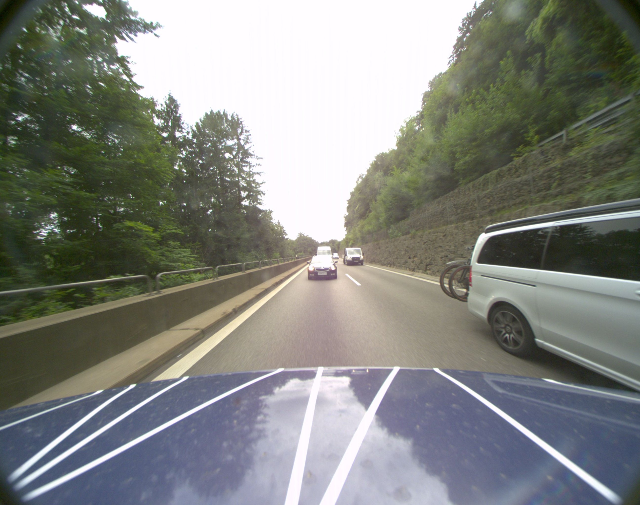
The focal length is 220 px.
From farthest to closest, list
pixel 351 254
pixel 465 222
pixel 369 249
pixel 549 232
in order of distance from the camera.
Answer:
pixel 369 249 → pixel 351 254 → pixel 465 222 → pixel 549 232

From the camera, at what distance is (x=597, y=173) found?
6.55m

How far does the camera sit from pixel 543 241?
282cm

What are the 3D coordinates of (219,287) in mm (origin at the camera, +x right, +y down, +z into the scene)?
(-3012, 965, 6644)

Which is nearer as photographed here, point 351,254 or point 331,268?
point 331,268

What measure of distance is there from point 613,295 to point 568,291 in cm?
28

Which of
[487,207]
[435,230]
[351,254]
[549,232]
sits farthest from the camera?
[351,254]

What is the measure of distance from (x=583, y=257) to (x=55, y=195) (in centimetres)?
1254

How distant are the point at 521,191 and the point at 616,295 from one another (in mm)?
9442

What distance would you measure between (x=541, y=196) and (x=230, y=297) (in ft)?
36.8

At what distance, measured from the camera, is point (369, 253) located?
3191 centimetres

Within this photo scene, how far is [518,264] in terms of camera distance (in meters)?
3.08

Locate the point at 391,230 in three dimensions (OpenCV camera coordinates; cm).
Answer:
(817, -285, 2628)

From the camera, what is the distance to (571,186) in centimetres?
723

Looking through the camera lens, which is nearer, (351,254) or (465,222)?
(465,222)

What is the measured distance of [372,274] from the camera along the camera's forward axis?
15.8 meters

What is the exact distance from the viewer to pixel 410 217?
23.4 meters

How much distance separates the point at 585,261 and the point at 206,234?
2222 centimetres

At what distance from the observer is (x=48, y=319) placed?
5459 millimetres

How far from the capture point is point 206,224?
76.3ft

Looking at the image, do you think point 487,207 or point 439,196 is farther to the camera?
point 439,196

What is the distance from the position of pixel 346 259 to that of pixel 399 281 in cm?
1696

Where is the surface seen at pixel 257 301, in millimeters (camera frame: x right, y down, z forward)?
(-2258, 1640, 7923)
